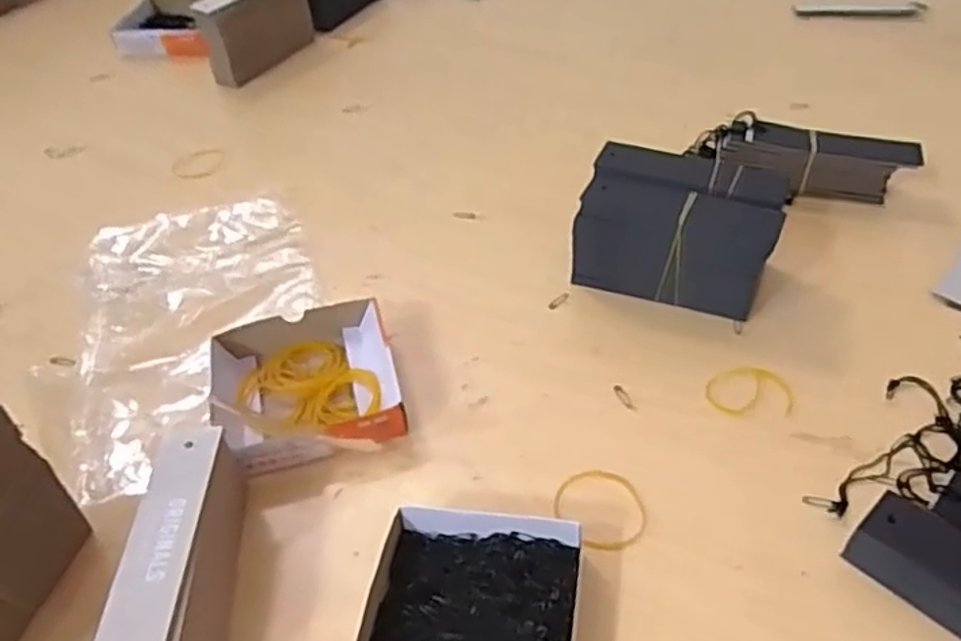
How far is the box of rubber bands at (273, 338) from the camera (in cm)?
47.3
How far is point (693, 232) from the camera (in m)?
0.487
